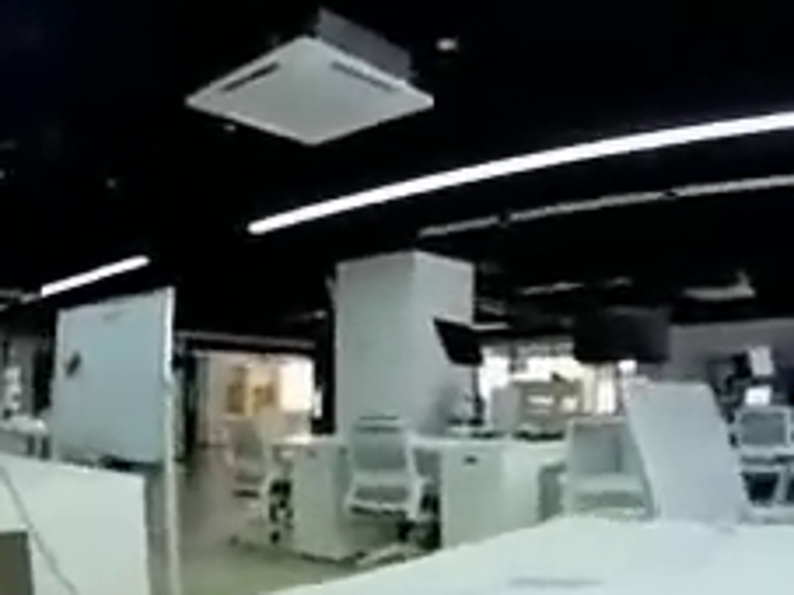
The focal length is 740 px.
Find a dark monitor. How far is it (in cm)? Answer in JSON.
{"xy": [617, 334], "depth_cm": 456.9}
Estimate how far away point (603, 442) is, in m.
3.864
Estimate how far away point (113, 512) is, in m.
1.907
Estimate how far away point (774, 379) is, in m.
5.139
